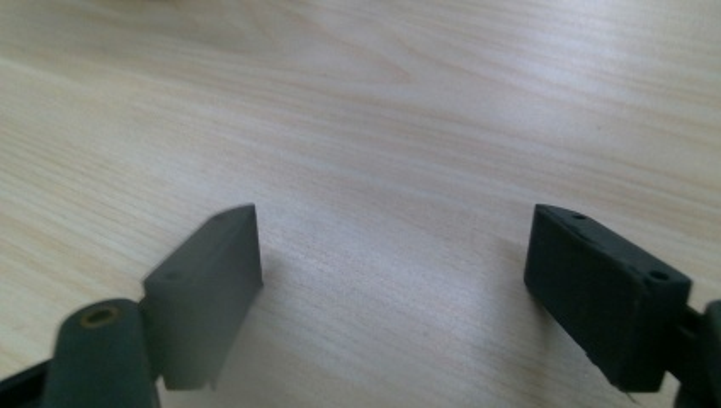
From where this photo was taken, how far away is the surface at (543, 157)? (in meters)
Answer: 0.128
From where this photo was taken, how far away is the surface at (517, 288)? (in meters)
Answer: 0.106
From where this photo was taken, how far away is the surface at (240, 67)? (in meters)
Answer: 0.149
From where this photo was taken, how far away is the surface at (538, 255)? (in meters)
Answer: 0.086
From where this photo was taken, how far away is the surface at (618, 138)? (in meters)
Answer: 0.132
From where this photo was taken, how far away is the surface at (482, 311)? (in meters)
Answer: 0.102
